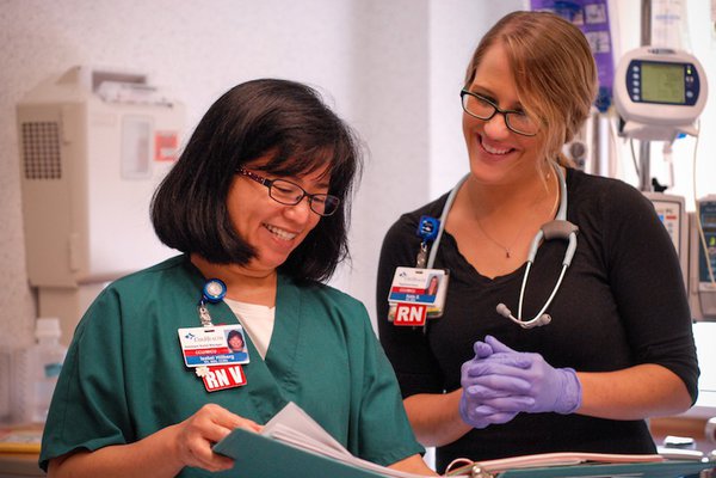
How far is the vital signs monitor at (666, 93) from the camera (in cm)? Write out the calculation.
Edges: (661, 47), (662, 141)
Physical span ≈ 25.3 cm
Span in pixels = √((662 − 661)² + (141 − 47)²) = 94 px
Focal length ≈ 970 px
Depth = focal length × physical span ÷ span in pixels = 970 × 25.3 ÷ 94 = 261.1 cm
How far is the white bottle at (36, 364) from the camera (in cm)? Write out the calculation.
Edges: (53, 317), (19, 422)
Physical span ≈ 28.1 cm
Span in pixels = √((53 − 19)² + (422 − 317)²) = 110 px
Depth = focal length × physical span ÷ span in pixels = 970 × 28.1 ÷ 110 = 247.8 cm
